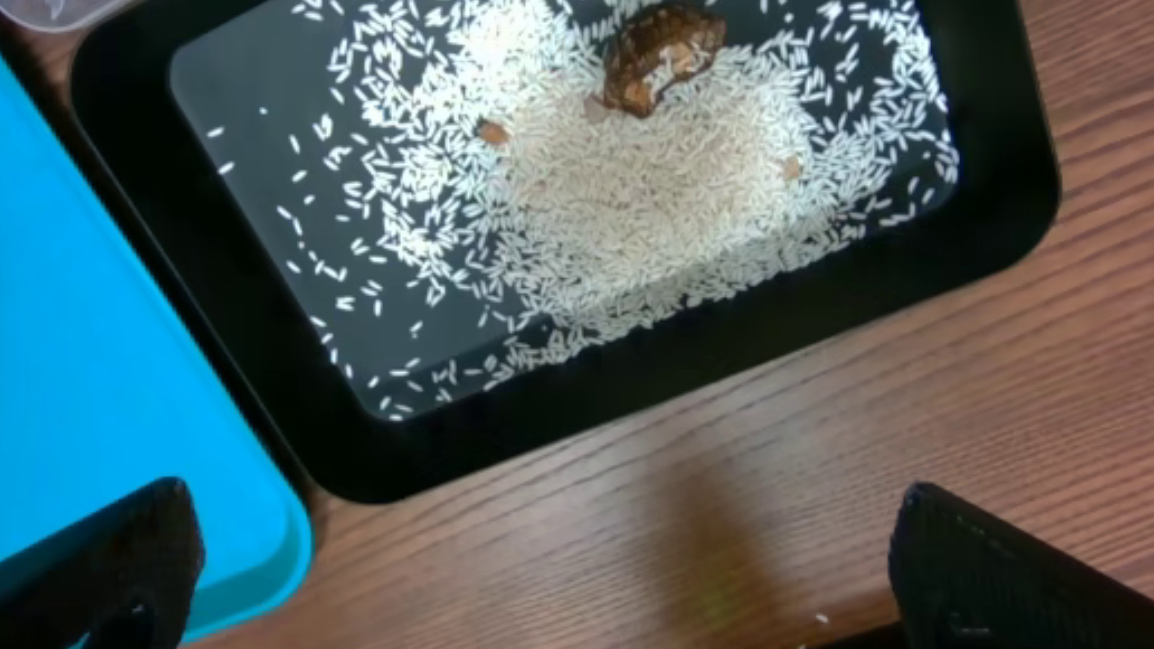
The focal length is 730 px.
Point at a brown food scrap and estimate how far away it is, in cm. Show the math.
Position in the image: (674, 34)
Endpoints: (601, 97), (708, 12)
Size in the image = sqrt((708 - 601)^2 + (97 - 12)^2) = 137 px
Real size: about 4.2 cm
Distance from the camera = focal length * real size / size in the image = 730 * 4.2 / 137 = 22.4 cm
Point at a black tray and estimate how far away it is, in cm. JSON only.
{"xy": [376, 459], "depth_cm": 28.8}
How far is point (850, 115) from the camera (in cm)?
25.7
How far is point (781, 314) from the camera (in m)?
0.269
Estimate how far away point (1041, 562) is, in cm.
6.9
